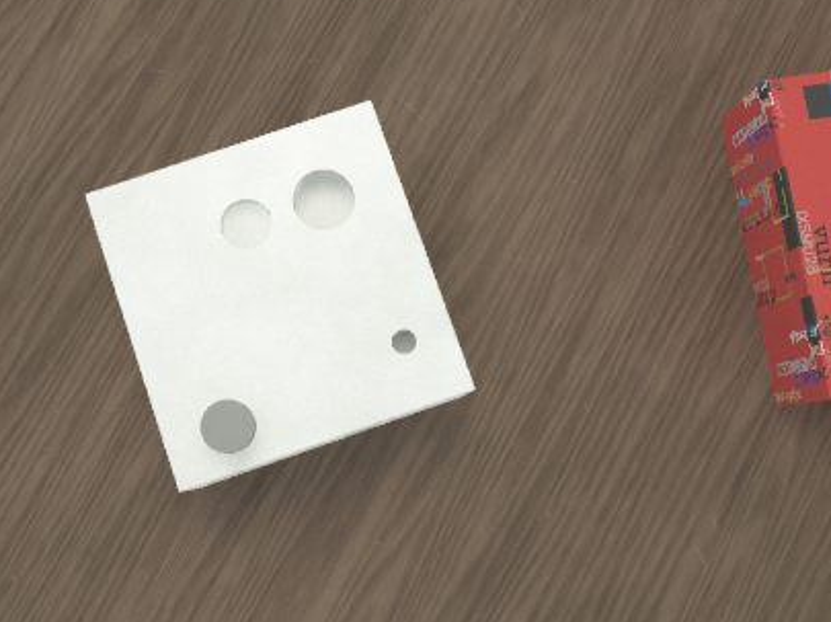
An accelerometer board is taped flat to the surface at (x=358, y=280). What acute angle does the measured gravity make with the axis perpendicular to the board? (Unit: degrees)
0
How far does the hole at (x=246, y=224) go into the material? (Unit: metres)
0.005
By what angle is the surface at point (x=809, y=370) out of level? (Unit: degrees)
90
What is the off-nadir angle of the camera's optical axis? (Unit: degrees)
9
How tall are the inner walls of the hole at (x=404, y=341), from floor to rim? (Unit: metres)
0.010
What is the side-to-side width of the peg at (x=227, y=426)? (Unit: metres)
0.018
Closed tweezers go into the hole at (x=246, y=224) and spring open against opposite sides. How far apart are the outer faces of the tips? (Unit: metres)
0.018
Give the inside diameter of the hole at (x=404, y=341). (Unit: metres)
0.009
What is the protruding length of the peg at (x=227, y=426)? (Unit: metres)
0.008
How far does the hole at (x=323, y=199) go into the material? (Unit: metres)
0.011
